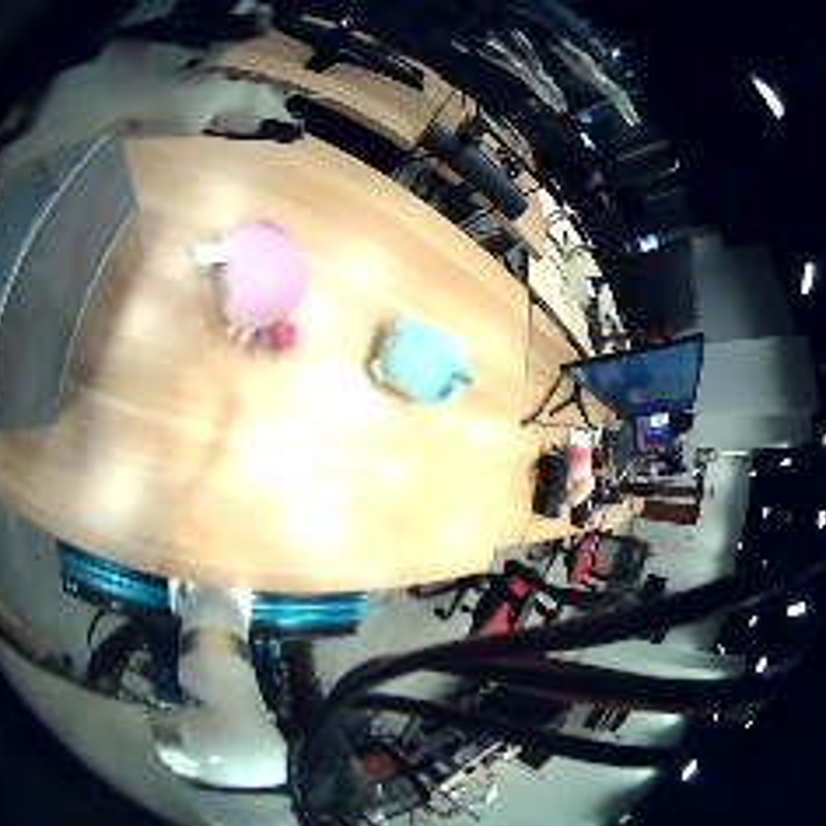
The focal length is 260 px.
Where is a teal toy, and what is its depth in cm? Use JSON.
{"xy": [425, 355], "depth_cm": 35.5}
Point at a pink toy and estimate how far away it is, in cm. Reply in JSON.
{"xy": [257, 271], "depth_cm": 23.8}
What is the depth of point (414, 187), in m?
1.453
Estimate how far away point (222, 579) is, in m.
0.259
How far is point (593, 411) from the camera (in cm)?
102.3
